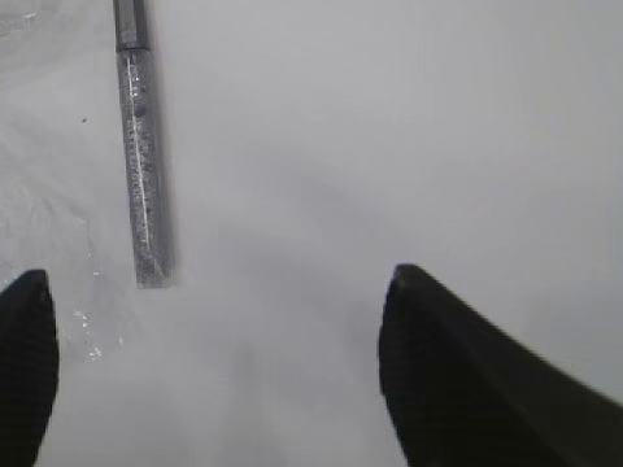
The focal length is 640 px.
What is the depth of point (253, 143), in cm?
26.2
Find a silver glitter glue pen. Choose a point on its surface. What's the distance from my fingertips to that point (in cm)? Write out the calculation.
Where the fingertips would meet: pixel (214, 285), depth ≈ 12.1 cm
Silver glitter glue pen: pixel (135, 62), depth ≈ 26.0 cm
Forward = object depth − fingertip depth = 26.0 − 12.1 = 13.9 cm
Right of the fingertips ≈ -3.4 cm
Down from the fingertips ≈ -6.2 cm
Distance = √(forward² + right² + down²) = √(13.9² + (-3.4)² + (-6.2)²) = 15.6 cm
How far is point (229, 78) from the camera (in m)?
0.265
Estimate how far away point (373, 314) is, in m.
0.253
